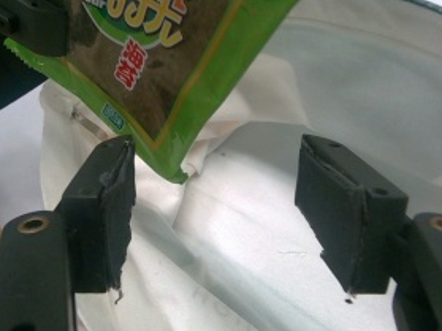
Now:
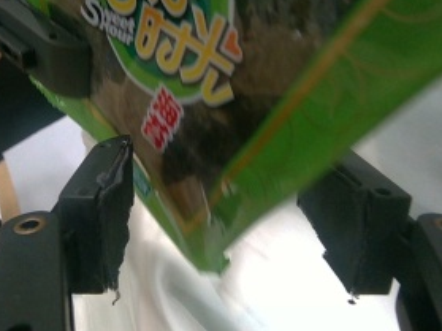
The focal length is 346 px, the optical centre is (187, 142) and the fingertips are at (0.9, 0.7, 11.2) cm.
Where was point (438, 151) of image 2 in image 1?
[343, 91]
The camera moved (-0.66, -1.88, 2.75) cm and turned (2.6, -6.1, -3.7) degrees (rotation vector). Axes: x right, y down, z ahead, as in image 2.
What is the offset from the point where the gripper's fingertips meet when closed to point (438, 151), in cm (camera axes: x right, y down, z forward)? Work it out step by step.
In image 1: (343, 91)
Lens distortion: small
Without the rotation = (343, 91) rotated by (-2.6, 6.1, 3.7) degrees = (391, 116)
Parallax in x = 391 - 438 = -47 px
Pixels from centre = 391 - 187 = 204 px
Depth = (focal length · move right - pixels from centre · move ahead) / parallax = (346 · (-0.66) - 204 · 2.75) / (-47) = (-228.36 - 561) / (-47) = -789.36 / (-47) = 16.8 cm
Right of the camera = (x - centre x) · depth / focal length = (438 - 187) · 16.8 / 346 = 12.2 cm
Down from the camera = (y - centre y) · depth / focal length = (151 - 142) · 16.8 / 346 = 0.4 cm
Offset = (right, down, depth) - fingertips = (12.2, 0.4, 16.8) - (0.9, 0.7, 11.2) = (11.3, -0.3, 5.6) cm
If I closed now, would that point be between the fingertips? no
